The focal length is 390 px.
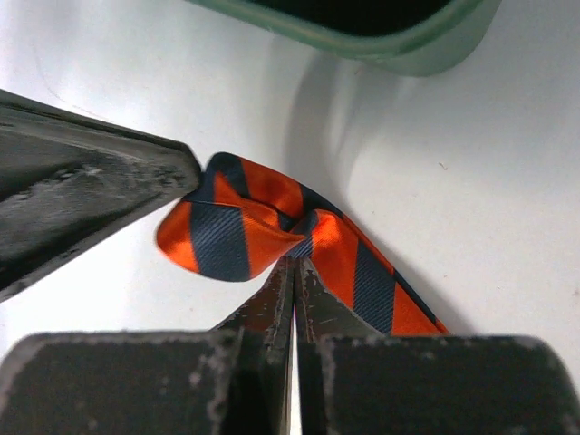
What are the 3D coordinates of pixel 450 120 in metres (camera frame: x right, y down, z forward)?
(0.067, -0.040, 0.162)

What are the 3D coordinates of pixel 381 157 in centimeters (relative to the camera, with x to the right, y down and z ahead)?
(4.2, -2.7, 17.7)

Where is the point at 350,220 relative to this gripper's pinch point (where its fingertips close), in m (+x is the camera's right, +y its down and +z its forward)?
(0.028, -0.017, 0.038)

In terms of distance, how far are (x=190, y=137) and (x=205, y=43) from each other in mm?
52

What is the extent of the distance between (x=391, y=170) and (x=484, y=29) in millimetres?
65

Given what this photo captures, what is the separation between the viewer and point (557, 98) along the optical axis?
144mm

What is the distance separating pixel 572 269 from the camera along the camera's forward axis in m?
0.149

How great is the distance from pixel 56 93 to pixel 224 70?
14.6 centimetres

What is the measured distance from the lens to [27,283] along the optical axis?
0.122 meters

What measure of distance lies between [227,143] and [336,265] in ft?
0.300

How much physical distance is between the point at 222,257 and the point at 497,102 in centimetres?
12.3

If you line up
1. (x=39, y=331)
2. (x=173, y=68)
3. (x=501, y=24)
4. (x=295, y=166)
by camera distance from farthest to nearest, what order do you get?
(x=39, y=331) → (x=173, y=68) → (x=295, y=166) → (x=501, y=24)

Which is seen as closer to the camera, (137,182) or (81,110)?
(137,182)

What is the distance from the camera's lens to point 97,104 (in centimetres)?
25.8

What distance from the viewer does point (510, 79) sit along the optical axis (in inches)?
5.89

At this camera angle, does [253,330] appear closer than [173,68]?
Yes

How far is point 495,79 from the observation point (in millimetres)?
152

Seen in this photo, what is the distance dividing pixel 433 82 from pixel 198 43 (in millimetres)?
129

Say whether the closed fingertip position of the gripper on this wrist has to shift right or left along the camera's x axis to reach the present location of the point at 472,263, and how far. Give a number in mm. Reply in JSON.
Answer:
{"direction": "right", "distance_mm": 77}

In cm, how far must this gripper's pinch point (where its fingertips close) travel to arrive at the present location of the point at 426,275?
6.6

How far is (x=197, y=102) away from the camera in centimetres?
22.0

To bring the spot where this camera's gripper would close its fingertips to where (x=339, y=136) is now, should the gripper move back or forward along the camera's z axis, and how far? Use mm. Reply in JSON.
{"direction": "forward", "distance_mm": 35}

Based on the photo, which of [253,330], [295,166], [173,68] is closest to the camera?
[253,330]

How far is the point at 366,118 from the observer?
17.8 centimetres

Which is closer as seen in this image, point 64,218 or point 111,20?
point 64,218

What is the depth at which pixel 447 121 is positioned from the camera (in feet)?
0.532

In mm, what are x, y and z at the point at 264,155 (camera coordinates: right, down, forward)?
(-13, -33, 205)
